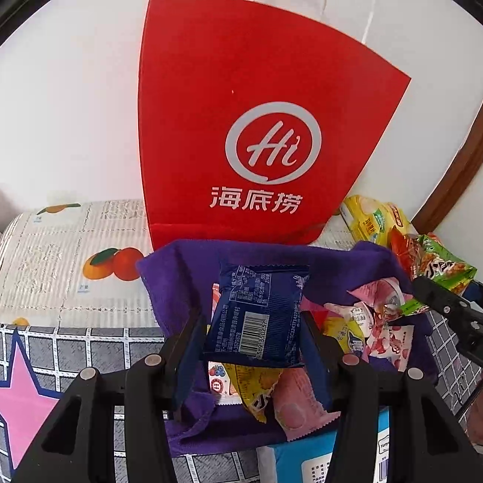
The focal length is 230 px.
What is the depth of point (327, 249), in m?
0.290
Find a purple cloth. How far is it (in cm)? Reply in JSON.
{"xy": [179, 274], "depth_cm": 22.2}
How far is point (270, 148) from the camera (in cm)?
17.6
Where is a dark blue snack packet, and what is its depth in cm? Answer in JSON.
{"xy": [255, 321], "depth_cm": 11.2}
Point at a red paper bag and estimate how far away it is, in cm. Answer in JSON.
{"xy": [266, 109], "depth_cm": 14.6}
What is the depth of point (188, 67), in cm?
10.8
